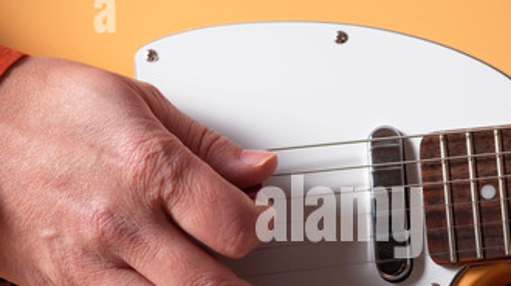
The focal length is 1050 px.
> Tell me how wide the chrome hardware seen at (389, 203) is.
0.016 m
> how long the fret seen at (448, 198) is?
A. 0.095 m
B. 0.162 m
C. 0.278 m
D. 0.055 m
D. 0.055 m
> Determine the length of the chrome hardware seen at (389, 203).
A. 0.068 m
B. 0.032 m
A. 0.068 m
